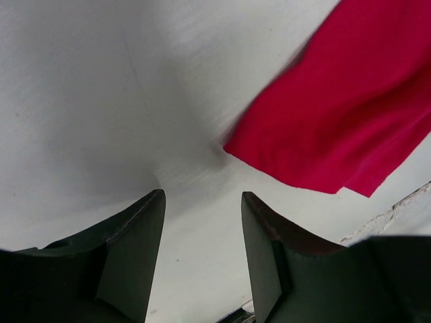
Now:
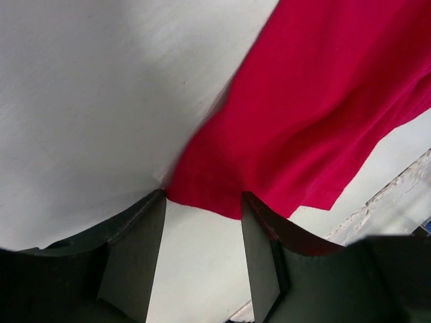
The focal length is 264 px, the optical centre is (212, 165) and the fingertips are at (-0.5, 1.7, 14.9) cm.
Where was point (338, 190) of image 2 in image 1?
[381, 177]
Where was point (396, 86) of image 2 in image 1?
out of view
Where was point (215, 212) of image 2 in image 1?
[270, 176]
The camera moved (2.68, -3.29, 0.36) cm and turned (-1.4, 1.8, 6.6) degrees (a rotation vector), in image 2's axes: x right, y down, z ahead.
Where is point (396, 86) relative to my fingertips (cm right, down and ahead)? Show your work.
In image 1: out of view, so can't triangulate
Estimated depth ≈ 15.0 cm
Right of the camera ≈ 10.6 cm
Down from the camera ≈ -4.6 cm
Offset = (right, down, depth) − fingertips = (10.6, -4.6, 15.0) − (-0.5, 1.7, 14.9) = (11.1, -6.3, 0.1) cm
Between the fingers? no
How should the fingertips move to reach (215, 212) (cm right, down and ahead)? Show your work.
In image 1: (270, 176)
Lens distortion: small
Corrected for the turn = (270, 176) rotated by (1.4, -1.8, -6.6) degrees = (262, 163)
Disparity in y = 163 − 212 = -49 px
Pixels from centre = 163 − 165 = -2 px
Depth = (focal length × move down − pixels from centre × move ahead) / disparity = (264 × (-3.29) − (-2) × 0.36) / (-49) = (-868.56 − (-0.72)) / (-49) = -867.84 / (-49) = 17.7 cm
Right of the camera = (x − centre x) × depth / focal length = (215 − 212) × 17.7 / 264 = 0.2 cm
Down from the camera = (y − centre y) × depth / focal length = (212 − 165) × 17.7 / 264 = 3.2 cm
Offset = (right, down, depth) − fingertips = (0.2, 3.2, 17.7) − (-0.5, 1.7, 14.9) = (0.7, 1.5, 2.8) cm
Between the fingers? no
